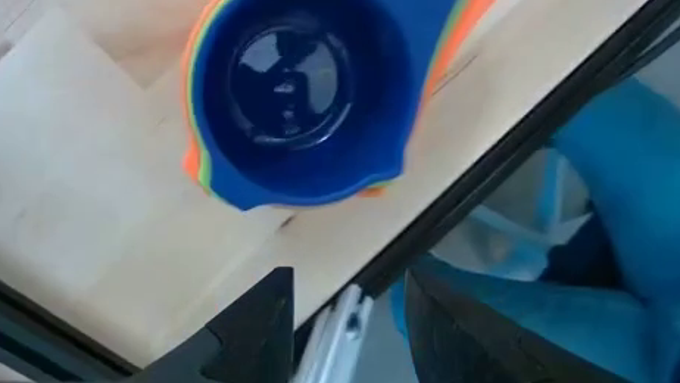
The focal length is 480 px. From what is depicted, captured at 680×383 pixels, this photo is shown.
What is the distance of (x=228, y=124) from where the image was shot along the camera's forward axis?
17.4cm

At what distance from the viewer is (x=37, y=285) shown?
20.6 cm

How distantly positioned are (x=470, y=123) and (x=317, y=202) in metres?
0.119

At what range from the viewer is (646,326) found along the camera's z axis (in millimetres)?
670

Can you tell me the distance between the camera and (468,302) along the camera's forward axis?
0.088 metres

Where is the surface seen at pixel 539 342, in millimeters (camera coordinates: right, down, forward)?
(30, 22, 72)

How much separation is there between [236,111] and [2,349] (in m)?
0.144

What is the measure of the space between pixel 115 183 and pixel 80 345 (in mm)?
80

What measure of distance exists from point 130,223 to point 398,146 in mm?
126

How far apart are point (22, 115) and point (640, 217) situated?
75.3 cm

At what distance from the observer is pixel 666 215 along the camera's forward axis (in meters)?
0.665

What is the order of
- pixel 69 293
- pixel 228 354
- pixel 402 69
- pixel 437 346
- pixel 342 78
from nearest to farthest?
pixel 228 354 < pixel 437 346 < pixel 402 69 < pixel 342 78 < pixel 69 293

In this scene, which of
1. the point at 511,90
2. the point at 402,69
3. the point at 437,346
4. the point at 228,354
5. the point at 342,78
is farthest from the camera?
the point at 511,90

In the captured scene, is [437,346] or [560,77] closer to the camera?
[437,346]

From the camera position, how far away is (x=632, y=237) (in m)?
0.709

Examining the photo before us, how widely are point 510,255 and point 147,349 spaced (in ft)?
3.902

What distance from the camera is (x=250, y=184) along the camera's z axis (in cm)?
16.0

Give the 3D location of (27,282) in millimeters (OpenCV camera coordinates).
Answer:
(-141, 41, 204)

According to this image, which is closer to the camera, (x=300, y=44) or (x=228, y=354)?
(x=228, y=354)

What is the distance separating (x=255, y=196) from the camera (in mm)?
162

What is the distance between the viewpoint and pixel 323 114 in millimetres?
196

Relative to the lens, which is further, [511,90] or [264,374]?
[511,90]

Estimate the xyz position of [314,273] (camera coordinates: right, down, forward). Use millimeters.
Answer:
(-14, 43, 250)
